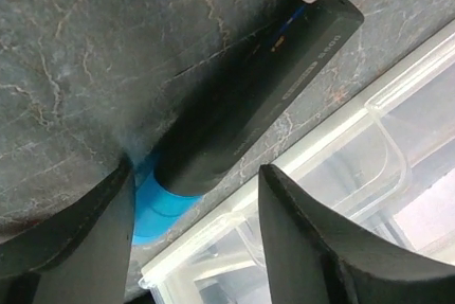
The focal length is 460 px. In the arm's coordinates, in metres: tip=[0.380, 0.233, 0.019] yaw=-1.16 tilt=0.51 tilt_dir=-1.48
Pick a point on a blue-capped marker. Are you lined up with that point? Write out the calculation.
Blue-capped marker: at (216, 130)
Spot straight below the gripper: (195, 170)
Error right in the image ~ 0.006 m
Error up in the image ~ 0.025 m
Image right, in the arm's axes = (cos(yaw), sin(yaw)) = (cos(-1.16), sin(-1.16)) = (0.399, -0.917)
Image up, in the arm's axes = (-sin(yaw), cos(yaw)) = (0.917, 0.399)
Move = error right * image right + error up * image up = 0.006 * (0.399, -0.917) + 0.025 * (0.917, 0.399) = (0.025, 0.004) m
New position = tip + move = (0.380, 0.233) + (0.025, 0.004) = (0.405, 0.237) m
Distance to move = sqrt(0.025**2 + 0.004**2) = 0.025 m
Lined up (within 0.02 m)? 0.025 >= 0.02, so no
